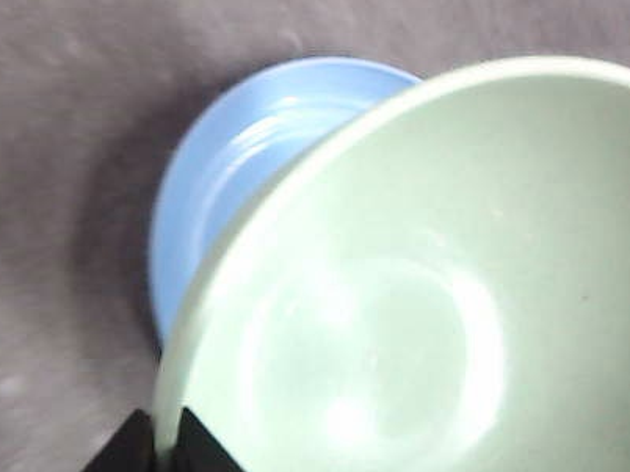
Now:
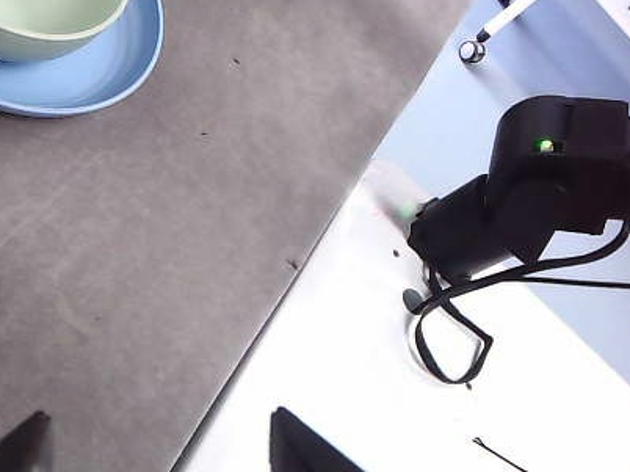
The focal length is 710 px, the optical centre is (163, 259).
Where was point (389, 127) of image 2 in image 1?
out of view
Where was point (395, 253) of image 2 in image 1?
out of view
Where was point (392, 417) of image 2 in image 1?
out of view
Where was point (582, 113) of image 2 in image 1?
out of view
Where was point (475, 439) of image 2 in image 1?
out of view
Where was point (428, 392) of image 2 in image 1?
out of view
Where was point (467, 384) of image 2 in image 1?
out of view
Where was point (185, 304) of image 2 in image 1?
out of view
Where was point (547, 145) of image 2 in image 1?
out of view
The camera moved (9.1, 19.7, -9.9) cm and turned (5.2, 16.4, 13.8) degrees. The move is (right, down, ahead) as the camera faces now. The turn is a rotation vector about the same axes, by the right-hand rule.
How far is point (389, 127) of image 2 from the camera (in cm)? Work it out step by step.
Same point in image 1: out of view, so can't triangulate
Depth by eye ≈ 58.7 cm
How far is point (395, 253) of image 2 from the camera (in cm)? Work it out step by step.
Same point in image 1: out of view, so can't triangulate
Depth by eye ≈ 52.5 cm
